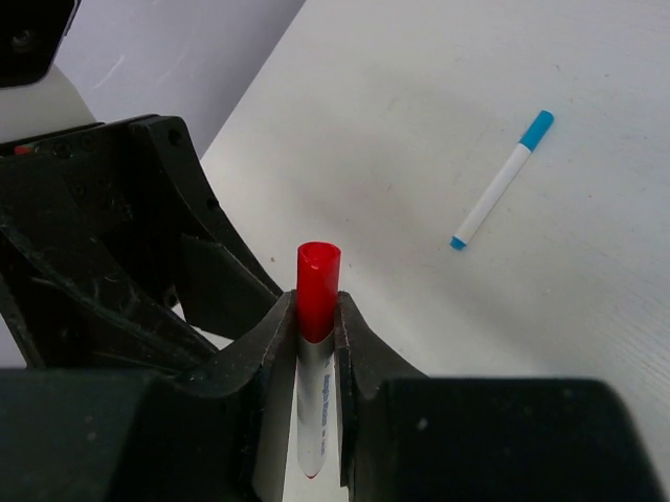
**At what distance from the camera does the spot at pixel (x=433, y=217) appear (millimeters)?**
Around 348 millimeters.

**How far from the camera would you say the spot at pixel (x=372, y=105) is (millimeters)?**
Around 429 millimeters.

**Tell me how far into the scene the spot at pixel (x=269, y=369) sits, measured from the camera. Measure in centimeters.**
Around 8.0 centimeters.

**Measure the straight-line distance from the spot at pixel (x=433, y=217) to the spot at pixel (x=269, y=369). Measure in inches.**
Around 11.4 inches.

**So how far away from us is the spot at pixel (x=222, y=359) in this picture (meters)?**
Around 0.086 meters.

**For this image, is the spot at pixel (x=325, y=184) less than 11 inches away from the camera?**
No.

